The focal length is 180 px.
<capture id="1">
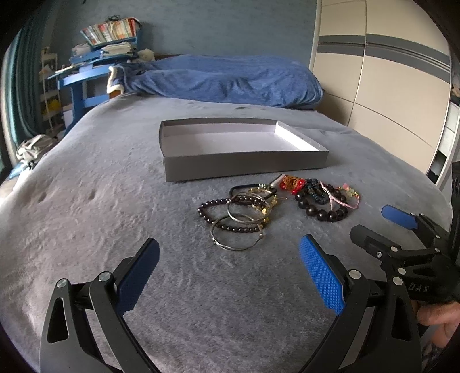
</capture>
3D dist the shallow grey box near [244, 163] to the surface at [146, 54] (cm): 172
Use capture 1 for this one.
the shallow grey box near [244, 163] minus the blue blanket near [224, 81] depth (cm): -68
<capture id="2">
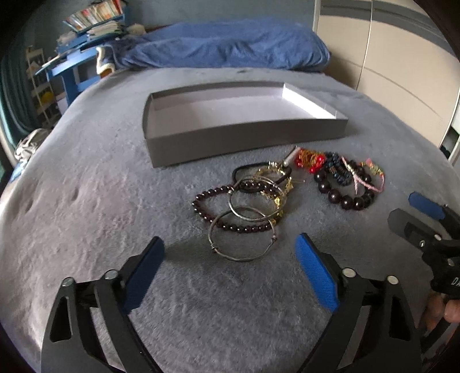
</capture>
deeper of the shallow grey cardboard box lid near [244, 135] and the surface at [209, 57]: surface at [209, 57]
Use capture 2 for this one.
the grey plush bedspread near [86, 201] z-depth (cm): 14
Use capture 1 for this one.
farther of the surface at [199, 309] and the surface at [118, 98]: surface at [118, 98]
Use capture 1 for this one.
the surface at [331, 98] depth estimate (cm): 147
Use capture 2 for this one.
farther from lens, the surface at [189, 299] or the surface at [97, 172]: surface at [97, 172]
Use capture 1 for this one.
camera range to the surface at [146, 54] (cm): 115
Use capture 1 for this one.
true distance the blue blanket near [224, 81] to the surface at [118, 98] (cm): 61
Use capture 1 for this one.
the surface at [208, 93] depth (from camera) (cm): 92
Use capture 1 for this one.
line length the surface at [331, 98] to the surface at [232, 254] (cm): 198
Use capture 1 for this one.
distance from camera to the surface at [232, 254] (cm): 15
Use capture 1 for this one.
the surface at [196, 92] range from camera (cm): 91
